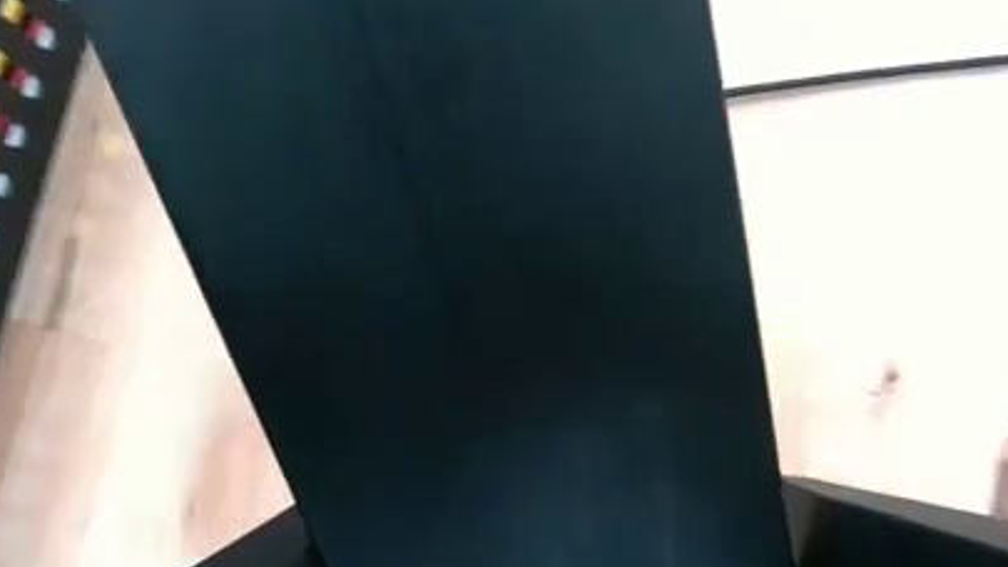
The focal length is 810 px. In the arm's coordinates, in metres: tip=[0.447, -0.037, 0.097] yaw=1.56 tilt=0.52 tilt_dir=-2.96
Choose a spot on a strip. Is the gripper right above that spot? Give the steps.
Strip: at (484, 369)
Going straight down, the gripper lands at: (563, 510)
Gap right in the picture ≈ -0.007 m
Gap up in the picture ≈ 0.013 m
Picture right, in the arm's axes = (cos(yaw), sin(yaw)) = (cos(1.56), sin(1.56)) = (0.011, 1.000)
Picture up, in the arm's axes = (-sin(yaw), cos(yaw)) = (-1.000, 0.011)
Move = gap right · picture right + gap up · picture up = -0.007 · (0.011, 1.000) + 0.013 · (-1.000, 0.011) = (-0.013, -0.007) m
Goal = tip + move = (0.447, -0.037) + (-0.013, -0.007) = (0.434, -0.044) m
Distance to move = √((-0.013)² + (-0.007)²) = 0.015 m
Lined up (within 0.02 m)? 0.015 < 0.02, so yes
